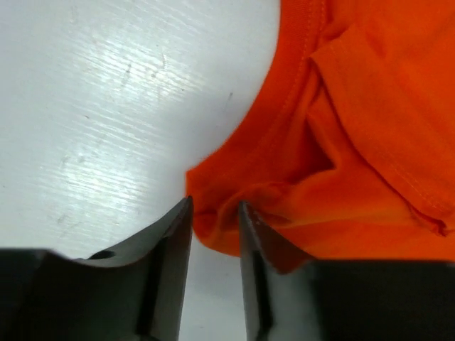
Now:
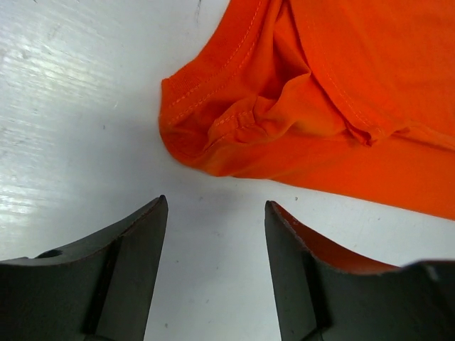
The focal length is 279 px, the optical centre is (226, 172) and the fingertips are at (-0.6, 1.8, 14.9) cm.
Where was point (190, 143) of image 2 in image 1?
[208, 224]
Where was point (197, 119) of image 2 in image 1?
[219, 207]
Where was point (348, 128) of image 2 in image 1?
[411, 211]
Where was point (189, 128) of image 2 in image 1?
[211, 215]
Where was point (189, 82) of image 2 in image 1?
[212, 172]
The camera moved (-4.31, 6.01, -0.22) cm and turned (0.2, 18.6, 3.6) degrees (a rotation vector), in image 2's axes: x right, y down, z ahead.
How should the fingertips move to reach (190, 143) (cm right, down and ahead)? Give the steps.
Same point in image 1: (208, 224)
Lens distortion: small
Without the rotation = (208, 224) rotated by (-0.2, -18.6, -3.6) degrees = (115, 233)
Shift in y = 233 − 143 = 90 px
Pixels from centre = 233 − 172 = 61 px
Depth = (focal length × move down − pixels from centre × move ahead) ÷ shift = (279 × 6.01 − 61 × (-0.22)) ÷ 90 = (1676.79 − (-13.42)) ÷ 90 = 1690.21 ÷ 90 = 18.8 cm
Right of the camera = (x − centre x) × depth ÷ focal length = (190 − 226) × 18.8 ÷ 279 = -2.4 cm
Down from the camera = (y − centre y) × depth ÷ focal length = (143 − 172) × 18.8 ÷ 279 = -2.0 cm
From the fingertips = (right, down, depth) − fingertips = (-2.4, -2.0, 18.8) − (-0.6, 1.8, 14.9) = (-1.8, -3.8, 3.9) cm
Is that point where the fingertips would close? no
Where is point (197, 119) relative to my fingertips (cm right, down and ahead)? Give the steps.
Same point in image 1: (219, 207)
Lens distortion: small
Without the rotation = (219, 207) rotated by (-0.2, -18.6, -3.6) degrees = (127, 214)
Shift in y = 214 − 119 = 95 px
Pixels from centre = 214 − 172 = 42 px
Depth = (focal length × move down − pixels from centre × move ahead) ÷ shift = (279 × 6.01 − 42 × (-0.22)) ÷ 95 = (1676.79 − (-9.24)) ÷ 95 = 1686.03 ÷ 95 = 17.7 cm
Right of the camera = (x − centre x) × depth ÷ focal length = (197 − 226) × 17.7 ÷ 279 = -1.8 cm
Down from the camera = (y − centre y) × depth ÷ focal length = (119 − 172) × 17.7 ÷ 279 = -3.4 cm
From the fingertips = (right, down, depth) − fingertips = (-1.8, -3.4, 17.7) − (-0.6, 1.8, 14.9) = (-1.2, -5.2, 2.8) cm
Is that point where the fingertips would close? no
